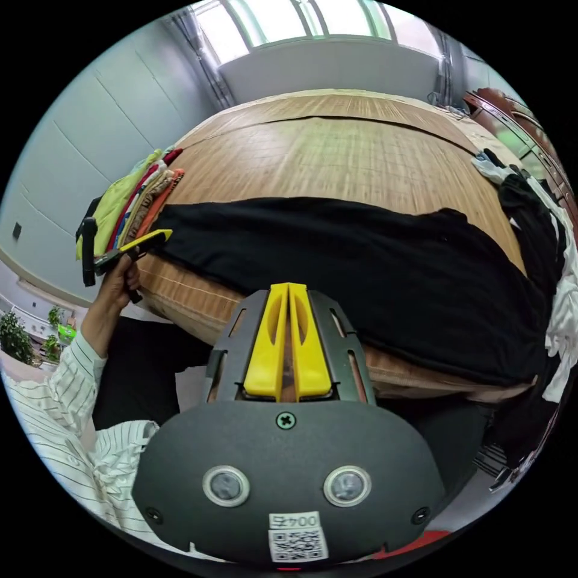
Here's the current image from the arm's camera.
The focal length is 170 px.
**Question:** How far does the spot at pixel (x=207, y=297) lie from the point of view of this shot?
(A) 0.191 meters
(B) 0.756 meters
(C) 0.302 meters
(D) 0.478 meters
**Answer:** C

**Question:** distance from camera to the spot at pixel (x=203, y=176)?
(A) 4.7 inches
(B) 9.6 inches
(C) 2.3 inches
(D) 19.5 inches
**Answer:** D

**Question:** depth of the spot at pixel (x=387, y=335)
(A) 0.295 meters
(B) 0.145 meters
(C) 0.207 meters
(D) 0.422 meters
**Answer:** C

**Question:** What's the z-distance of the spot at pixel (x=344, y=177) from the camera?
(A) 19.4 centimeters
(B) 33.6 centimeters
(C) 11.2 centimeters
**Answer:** B

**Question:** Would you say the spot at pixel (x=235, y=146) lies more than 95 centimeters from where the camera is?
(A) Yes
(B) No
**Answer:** B

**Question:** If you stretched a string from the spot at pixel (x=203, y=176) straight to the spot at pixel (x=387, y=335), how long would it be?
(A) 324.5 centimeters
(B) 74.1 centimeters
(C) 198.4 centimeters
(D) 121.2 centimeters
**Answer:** B

